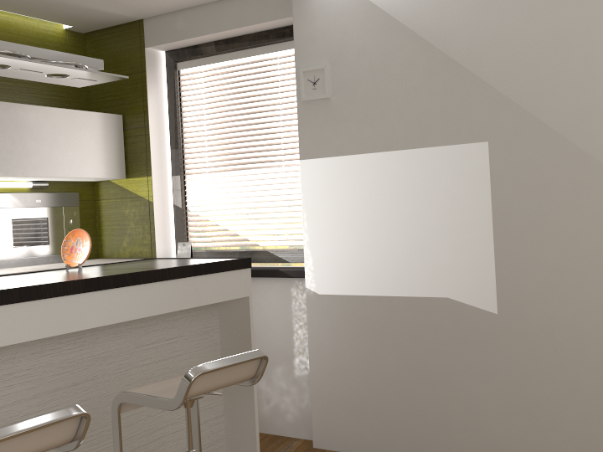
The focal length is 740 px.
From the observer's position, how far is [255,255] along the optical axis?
15.5 feet

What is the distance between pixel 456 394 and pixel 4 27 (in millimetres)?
3515

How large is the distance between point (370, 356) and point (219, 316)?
2.76 feet

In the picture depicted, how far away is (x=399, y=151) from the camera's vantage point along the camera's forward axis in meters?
3.86

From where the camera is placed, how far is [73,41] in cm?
516

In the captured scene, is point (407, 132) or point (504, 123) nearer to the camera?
point (504, 123)

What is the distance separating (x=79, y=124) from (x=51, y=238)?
0.79m

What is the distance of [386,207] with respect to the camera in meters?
3.91

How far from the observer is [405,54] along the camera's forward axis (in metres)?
3.81

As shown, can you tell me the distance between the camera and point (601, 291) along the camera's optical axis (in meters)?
3.34

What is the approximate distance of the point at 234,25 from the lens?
454cm

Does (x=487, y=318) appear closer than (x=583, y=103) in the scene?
No

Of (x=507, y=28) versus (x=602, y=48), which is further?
(x=507, y=28)

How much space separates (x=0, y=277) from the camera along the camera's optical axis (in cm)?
324

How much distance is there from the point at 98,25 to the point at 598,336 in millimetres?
3700

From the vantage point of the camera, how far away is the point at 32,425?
1.90 meters

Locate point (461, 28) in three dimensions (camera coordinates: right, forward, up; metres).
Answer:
(0.78, 3.65, 0.97)

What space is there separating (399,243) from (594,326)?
3.42 feet

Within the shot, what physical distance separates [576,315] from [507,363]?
1.37 ft

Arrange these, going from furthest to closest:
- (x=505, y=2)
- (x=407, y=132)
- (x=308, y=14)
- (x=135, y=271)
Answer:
1. (x=308, y=14)
2. (x=407, y=132)
3. (x=505, y=2)
4. (x=135, y=271)

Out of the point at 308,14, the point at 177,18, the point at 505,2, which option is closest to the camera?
the point at 505,2

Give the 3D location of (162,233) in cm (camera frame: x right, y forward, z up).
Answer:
(-94, 503, -5)

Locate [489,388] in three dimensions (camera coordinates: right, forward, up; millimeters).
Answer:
(929, 3642, -805)
